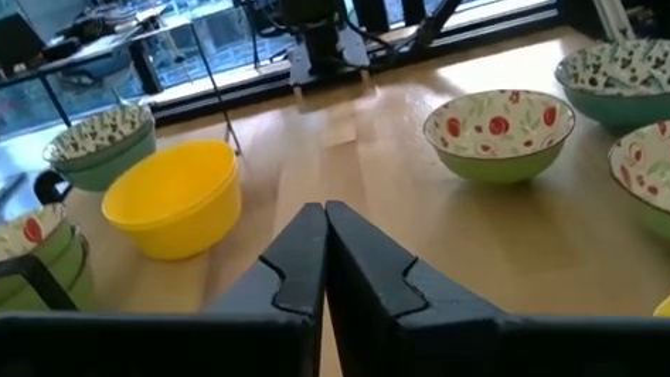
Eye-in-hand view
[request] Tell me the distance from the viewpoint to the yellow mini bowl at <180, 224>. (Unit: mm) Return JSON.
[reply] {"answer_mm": 346}
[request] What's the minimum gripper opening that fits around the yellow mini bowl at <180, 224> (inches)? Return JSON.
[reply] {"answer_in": 4.0}
